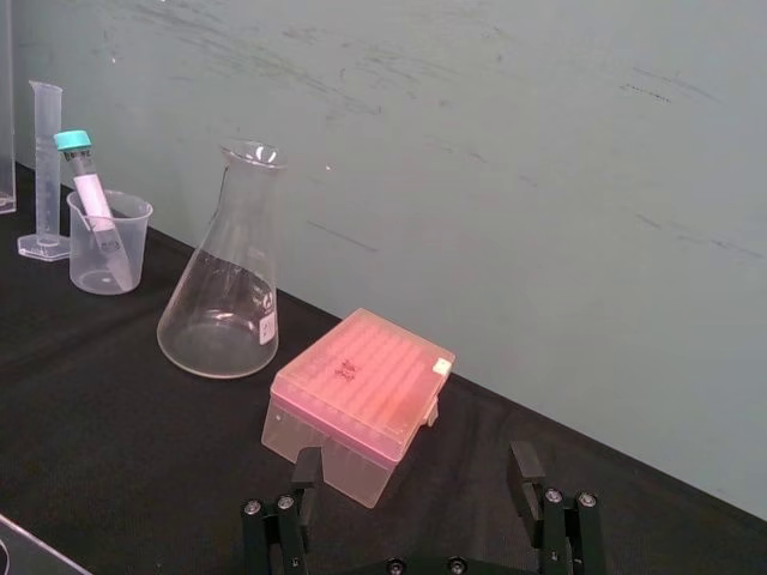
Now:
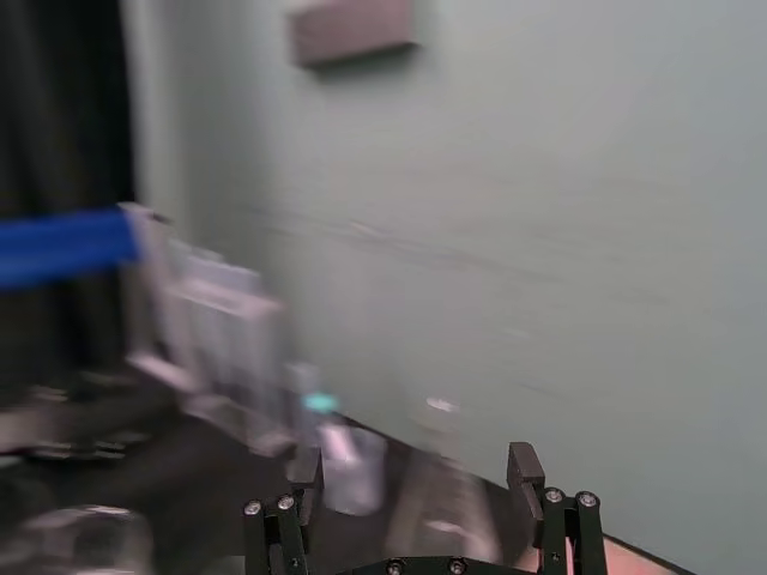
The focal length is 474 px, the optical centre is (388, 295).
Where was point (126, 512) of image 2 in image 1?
out of view
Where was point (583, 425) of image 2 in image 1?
[429, 300]
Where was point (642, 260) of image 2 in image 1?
[525, 140]
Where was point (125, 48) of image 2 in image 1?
out of view
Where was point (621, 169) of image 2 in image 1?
[531, 37]
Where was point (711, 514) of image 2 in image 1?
[518, 387]
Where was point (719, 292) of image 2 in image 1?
[581, 184]
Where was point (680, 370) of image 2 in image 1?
[529, 255]
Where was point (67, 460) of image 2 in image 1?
out of view
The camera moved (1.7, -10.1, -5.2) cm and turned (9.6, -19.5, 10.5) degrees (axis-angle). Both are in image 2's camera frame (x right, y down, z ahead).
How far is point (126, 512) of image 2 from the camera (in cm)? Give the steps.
Match in image 1: out of view, so can't triangulate
Depth: about 43.2 cm
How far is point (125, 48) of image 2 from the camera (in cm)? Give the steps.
Match in image 1: out of view, so can't triangulate
Depth: about 105.4 cm
